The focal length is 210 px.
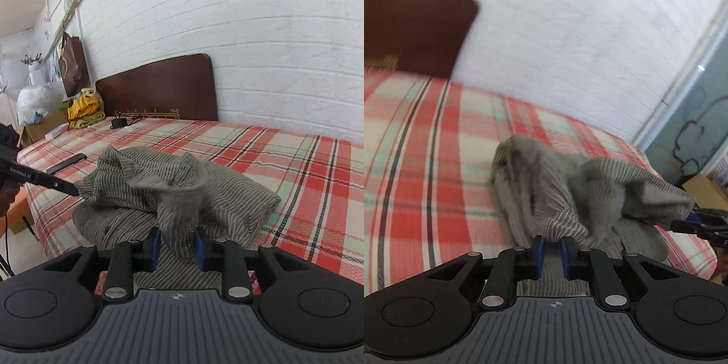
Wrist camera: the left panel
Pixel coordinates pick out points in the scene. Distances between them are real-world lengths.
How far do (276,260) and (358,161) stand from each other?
414mm

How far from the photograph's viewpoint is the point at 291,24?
38.0cm

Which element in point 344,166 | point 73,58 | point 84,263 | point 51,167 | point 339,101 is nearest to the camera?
point 84,263

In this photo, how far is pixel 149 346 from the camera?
0.123 ft

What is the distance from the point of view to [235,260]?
0.078 m

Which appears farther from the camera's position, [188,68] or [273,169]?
[188,68]

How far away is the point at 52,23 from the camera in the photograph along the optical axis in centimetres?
117.5

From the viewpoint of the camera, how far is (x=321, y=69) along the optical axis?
399 millimetres

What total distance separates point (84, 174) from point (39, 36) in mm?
2223

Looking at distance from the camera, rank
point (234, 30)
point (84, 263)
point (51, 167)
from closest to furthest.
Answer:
1. point (84, 263)
2. point (234, 30)
3. point (51, 167)

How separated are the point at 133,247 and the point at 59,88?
1.735 m

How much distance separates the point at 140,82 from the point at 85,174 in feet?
1.835

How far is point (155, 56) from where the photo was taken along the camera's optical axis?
0.746 meters

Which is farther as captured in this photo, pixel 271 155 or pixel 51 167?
pixel 51 167

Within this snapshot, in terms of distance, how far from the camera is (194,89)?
697 mm

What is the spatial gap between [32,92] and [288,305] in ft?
5.862

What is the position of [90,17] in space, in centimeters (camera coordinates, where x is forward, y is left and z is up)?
(86.4, 52.7, 96.5)

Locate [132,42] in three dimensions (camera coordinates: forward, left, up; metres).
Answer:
(0.789, 0.225, 0.633)

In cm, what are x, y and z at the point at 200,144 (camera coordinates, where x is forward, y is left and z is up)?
(54.1, -4.7, 9.8)

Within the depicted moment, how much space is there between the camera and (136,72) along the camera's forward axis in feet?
2.783

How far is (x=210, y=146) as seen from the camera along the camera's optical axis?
52.0cm

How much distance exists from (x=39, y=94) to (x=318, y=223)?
1.738 m
